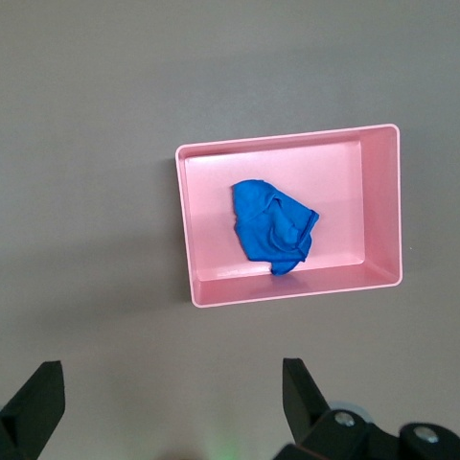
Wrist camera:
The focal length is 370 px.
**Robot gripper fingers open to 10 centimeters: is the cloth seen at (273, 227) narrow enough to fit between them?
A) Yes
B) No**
B)

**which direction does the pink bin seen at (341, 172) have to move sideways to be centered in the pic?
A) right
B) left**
B)

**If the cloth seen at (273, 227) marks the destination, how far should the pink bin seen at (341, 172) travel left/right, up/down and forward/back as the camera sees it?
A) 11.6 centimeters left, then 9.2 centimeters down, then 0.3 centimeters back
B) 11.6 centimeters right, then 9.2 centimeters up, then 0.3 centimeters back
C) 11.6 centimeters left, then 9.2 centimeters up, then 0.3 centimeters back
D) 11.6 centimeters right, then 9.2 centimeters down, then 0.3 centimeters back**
A)

